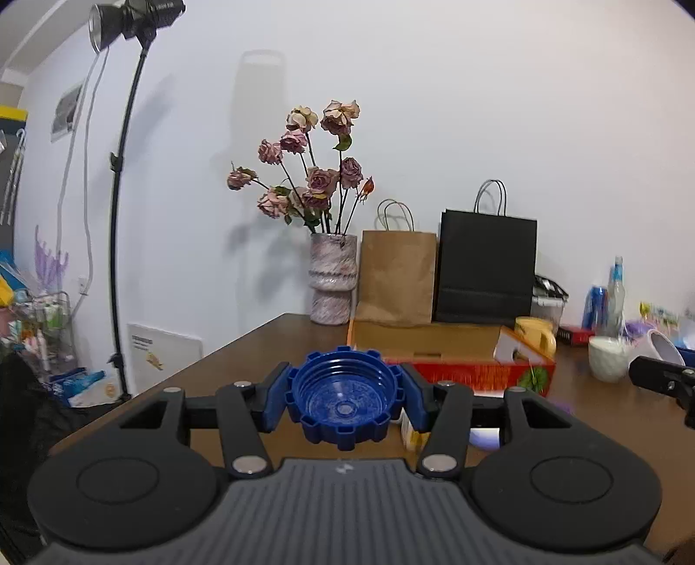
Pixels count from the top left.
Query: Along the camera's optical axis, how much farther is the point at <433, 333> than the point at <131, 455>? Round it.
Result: 59 cm
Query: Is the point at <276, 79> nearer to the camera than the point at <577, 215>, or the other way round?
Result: the point at <577, 215>
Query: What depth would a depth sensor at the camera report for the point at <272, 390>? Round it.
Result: 11 cm
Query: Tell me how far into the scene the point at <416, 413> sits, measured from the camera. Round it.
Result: 11 cm
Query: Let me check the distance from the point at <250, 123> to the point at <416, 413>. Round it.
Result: 109 cm
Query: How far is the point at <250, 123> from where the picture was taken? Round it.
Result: 95 cm
